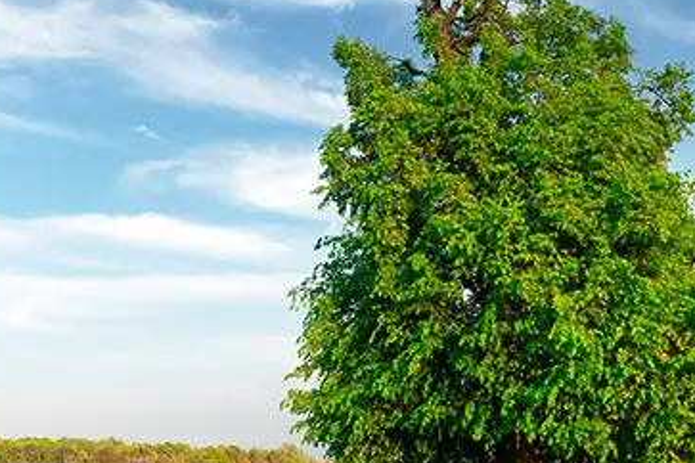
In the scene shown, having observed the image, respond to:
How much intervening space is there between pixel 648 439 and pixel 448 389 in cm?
488

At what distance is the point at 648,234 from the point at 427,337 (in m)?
5.82

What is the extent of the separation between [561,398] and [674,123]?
10.1 m

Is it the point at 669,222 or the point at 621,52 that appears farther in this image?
the point at 621,52

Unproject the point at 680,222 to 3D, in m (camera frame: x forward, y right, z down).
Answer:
(23.28, 8.42, -0.23)

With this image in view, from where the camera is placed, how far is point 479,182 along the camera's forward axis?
23154mm

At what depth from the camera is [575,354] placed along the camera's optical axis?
66.3 ft

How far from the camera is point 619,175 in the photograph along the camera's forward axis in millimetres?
22613

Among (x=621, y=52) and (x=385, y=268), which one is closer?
(x=385, y=268)

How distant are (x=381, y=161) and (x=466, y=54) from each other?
6.75m

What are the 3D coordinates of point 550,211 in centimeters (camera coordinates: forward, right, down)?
(2112, 466, -47)

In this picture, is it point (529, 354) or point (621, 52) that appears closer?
point (529, 354)

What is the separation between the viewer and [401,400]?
23652 millimetres

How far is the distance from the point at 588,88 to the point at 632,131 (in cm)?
194

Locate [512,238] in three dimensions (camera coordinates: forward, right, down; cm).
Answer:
(2128, 381, 14)

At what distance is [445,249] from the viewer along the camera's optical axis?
70.2 feet

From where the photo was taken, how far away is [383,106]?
24414 millimetres

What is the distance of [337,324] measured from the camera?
2423 cm

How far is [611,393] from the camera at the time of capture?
20.4 meters

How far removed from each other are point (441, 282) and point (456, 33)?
9.92m

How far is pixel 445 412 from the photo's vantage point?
73.6ft
